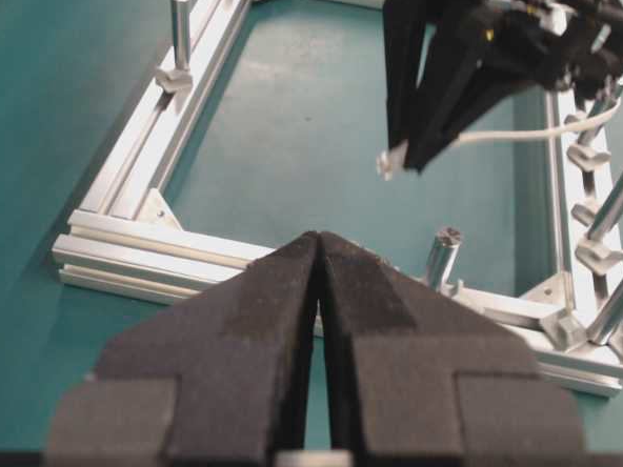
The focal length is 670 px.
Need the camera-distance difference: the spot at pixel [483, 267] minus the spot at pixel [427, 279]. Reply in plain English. It's 2.6 in farther away.
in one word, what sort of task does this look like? assembly
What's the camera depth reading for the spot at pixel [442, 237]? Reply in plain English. The spot at pixel [442, 237] sits about 12.2 in away.
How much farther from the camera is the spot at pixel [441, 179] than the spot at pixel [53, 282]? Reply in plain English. 3.3 in.
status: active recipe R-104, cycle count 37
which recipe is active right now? the active recipe is R-104.
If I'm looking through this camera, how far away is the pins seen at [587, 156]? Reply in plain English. About 16.7 in.
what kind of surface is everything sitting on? a plain teal-green surface
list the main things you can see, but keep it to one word frame
